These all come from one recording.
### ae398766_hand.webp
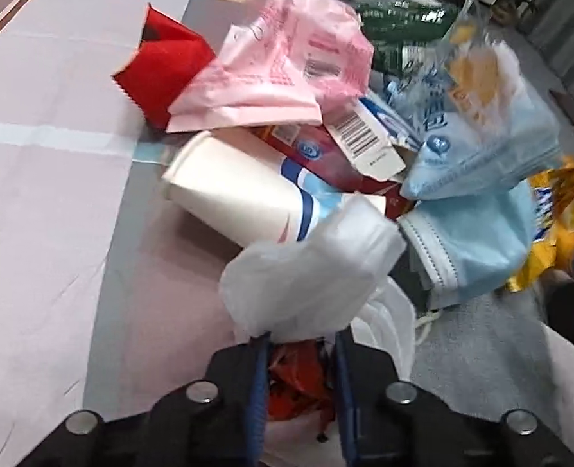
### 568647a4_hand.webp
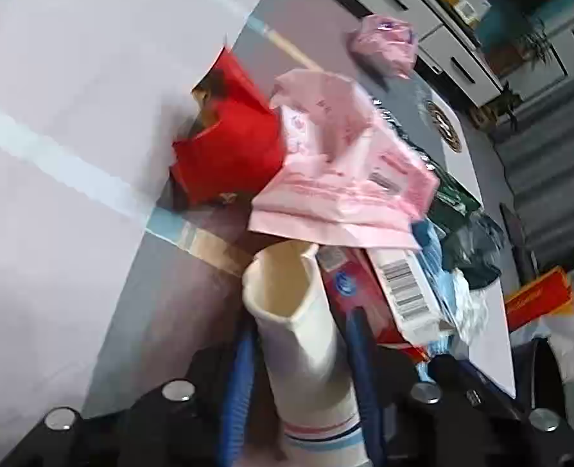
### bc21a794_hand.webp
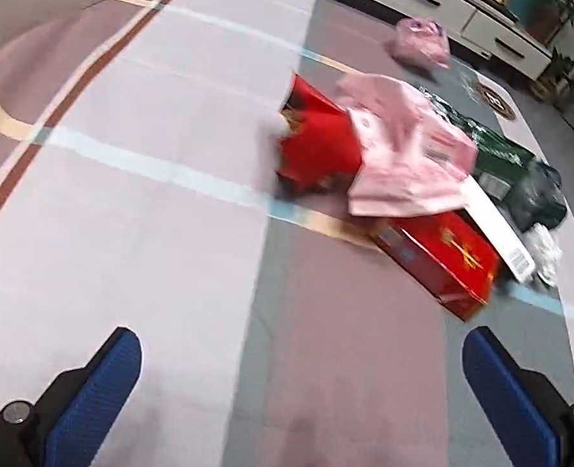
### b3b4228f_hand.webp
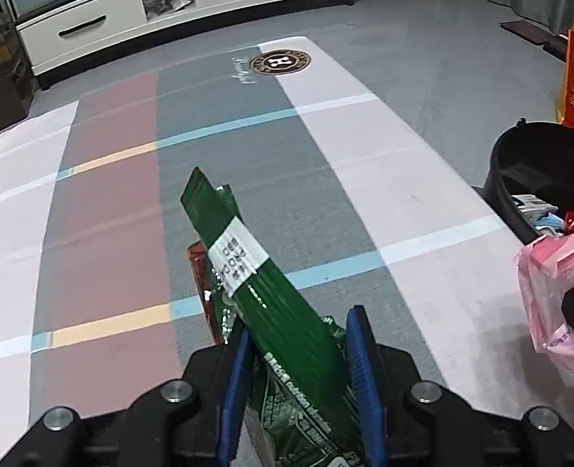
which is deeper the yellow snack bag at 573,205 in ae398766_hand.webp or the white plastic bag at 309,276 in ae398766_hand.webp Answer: the yellow snack bag
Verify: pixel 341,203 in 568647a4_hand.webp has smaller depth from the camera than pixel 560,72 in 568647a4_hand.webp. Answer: yes
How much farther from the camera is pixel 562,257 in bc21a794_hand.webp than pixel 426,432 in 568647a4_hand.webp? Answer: 268 mm
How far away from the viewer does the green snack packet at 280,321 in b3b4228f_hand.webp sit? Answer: 108 mm
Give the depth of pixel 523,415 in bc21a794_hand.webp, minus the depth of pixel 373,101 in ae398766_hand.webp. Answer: -131 mm
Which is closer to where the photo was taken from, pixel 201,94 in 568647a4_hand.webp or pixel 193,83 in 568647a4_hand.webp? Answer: pixel 201,94 in 568647a4_hand.webp
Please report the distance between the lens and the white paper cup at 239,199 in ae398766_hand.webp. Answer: 150 mm
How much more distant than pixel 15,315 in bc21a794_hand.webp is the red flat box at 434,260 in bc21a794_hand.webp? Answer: 84 mm
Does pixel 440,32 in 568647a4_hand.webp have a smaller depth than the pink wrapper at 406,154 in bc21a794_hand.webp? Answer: no
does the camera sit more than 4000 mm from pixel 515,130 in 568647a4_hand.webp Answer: no
